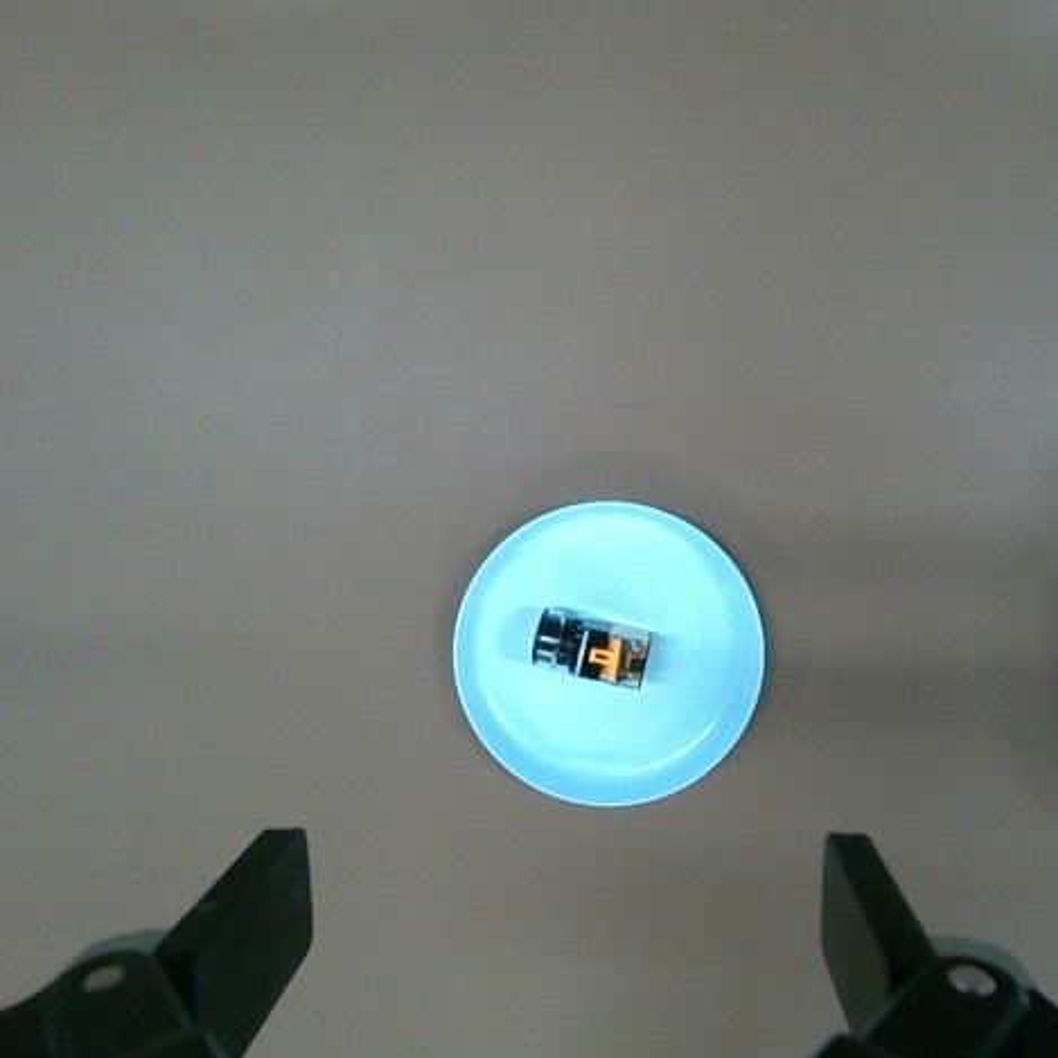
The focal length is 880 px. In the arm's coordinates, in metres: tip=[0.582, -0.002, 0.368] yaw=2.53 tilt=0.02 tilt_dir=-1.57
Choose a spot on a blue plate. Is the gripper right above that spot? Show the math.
Blue plate: at (592, 743)
Where the gripper would land: (612, 610)
Gap right in the image ≈ -0.015 m
Gap up in the image ≈ -0.084 m
Image right, in the arm's axes = (cos(yaw), sin(yaw)) = (cos(2.53), sin(2.53)) = (-0.819, 0.574)
Image up, in the arm's axes = (-sin(yaw), cos(yaw)) = (-0.574, -0.819)
Move = gap right × image right + gap up × image up = -0.015 × (-0.819, 0.574) + (-0.084) × (-0.574, -0.819) = (0.061, 0.060) m
Target = tip + move = (0.582, -0.002) + (0.061, 0.060) = (0.643, 0.058) m
Distance to move = √(0.061² + 0.060²) = 0.086 m
Lined up (within 0.02 m)? 0.086 ≥ 0.02, so no
